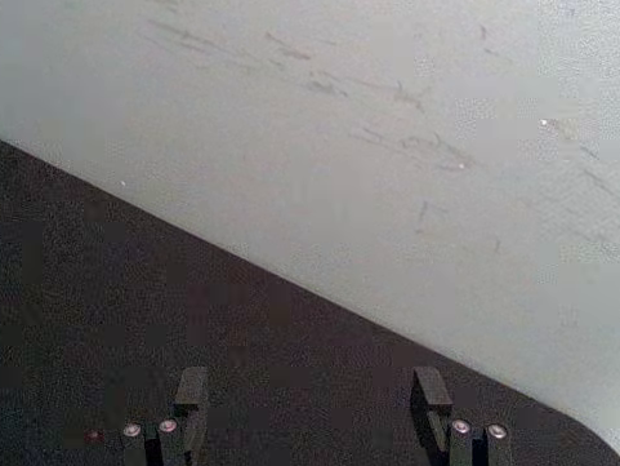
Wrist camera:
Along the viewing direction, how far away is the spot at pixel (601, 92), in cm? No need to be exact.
roughly 35 cm
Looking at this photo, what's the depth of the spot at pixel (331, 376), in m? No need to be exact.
roughly 0.36 m
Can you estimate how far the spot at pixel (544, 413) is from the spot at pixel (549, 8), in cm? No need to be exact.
roughly 31 cm
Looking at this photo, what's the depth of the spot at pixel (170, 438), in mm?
roughly 128 mm
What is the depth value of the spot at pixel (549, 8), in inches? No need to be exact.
roughly 13 in
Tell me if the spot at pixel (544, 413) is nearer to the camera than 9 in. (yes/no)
no
